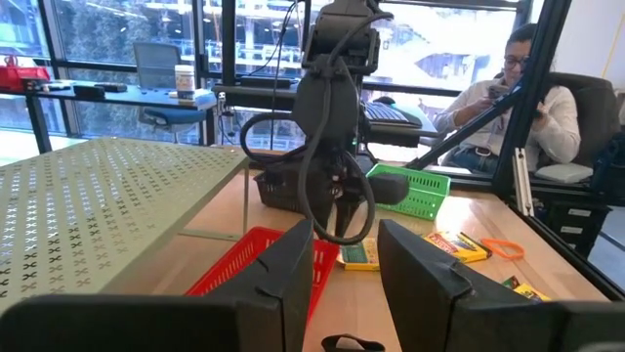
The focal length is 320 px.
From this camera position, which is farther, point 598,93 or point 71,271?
point 598,93

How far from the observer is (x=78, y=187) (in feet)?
0.938

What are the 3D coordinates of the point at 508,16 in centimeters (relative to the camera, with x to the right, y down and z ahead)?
(171.6, -145.0, 278.3)

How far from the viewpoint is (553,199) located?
71.7 cm

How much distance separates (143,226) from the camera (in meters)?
0.233

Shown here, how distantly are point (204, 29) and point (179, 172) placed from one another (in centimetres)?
301.2

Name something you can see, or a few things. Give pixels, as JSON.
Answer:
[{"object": "person", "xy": [557, 125]}]

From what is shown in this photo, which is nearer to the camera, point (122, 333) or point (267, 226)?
point (122, 333)

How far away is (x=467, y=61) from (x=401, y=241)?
334.1 cm

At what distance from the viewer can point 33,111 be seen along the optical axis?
6.684 feet

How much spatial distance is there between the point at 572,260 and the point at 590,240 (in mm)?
337

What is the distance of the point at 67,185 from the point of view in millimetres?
289

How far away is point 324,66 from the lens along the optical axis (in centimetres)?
29.4

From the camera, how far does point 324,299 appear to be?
36.8 cm

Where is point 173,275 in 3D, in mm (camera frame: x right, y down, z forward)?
(-176, 119, 389)

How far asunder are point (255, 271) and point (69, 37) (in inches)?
153.52

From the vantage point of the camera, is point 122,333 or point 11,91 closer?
point 122,333

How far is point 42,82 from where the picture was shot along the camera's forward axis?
6.615 ft
